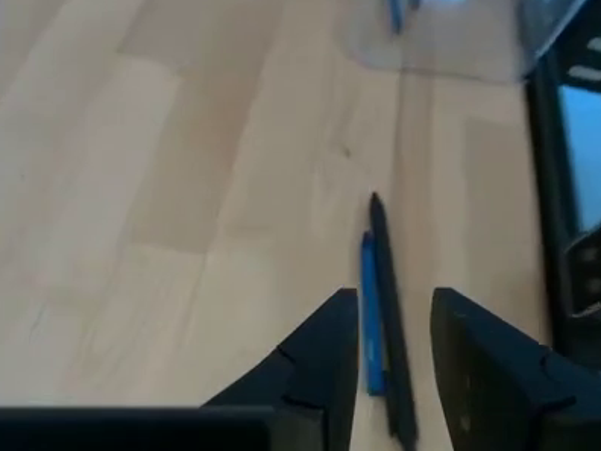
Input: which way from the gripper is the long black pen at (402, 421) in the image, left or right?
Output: Right
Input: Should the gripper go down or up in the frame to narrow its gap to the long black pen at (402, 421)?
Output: Down
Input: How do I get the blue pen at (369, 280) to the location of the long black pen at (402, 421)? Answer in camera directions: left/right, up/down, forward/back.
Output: Right by 1.4cm / down by 6.2cm / back by 3.6cm
